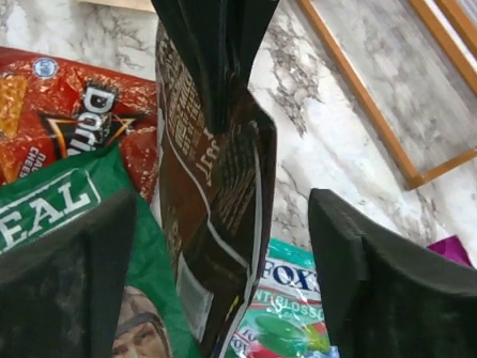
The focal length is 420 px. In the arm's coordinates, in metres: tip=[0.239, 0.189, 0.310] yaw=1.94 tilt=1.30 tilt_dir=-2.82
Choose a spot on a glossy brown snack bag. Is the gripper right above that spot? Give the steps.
Glossy brown snack bag: at (216, 184)
Spot straight below the gripper: (199, 235)
Gap right in the image ≈ 0.006 m
Gap up in the image ≈ 0.021 m
Image right, in the arm's axes = (cos(yaw), sin(yaw)) = (cos(1.94), sin(1.94)) = (-0.361, 0.933)
Image up, in the arm's axes = (-sin(yaw), cos(yaw)) = (-0.933, -0.361)
Move = gap right × image right + gap up × image up = 0.006 × (-0.361, 0.933) + 0.021 × (-0.933, -0.361) = (-0.022, -0.002) m
Goal = tip + move = (0.239, 0.189) + (-0.022, -0.002) = (0.217, 0.187) m
Distance to move = √((-0.022)² + (-0.002)²) = 0.022 m
Lined up (within 0.02 m)? 0.022 ≥ 0.02, so no
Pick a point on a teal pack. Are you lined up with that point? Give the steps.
Teal pack: at (280, 344)
Spot straight below the gripper: (199, 235)
Gap right in the image ≈ 0.095 m
Gap up in the image ≈ -0.056 m
Image right, in the arm's axes = (cos(yaw), sin(yaw)) = (cos(1.94), sin(1.94)) = (-0.361, 0.933)
Image up, in the arm's axes = (-sin(yaw), cos(yaw)) = (-0.933, -0.361)
Move = gap right × image right + gap up × image up = 0.095 × (-0.361, 0.933) + (-0.056) × (-0.933, -0.361) = (0.018, 0.109) m
Goal = tip + move = (0.239, 0.189) + (0.018, 0.109) = (0.257, 0.298) m
Distance to move = √(0.018² + 0.109²) = 0.110 m
Lined up (within 0.02 m)? 0.110 ≥ 0.02, so no
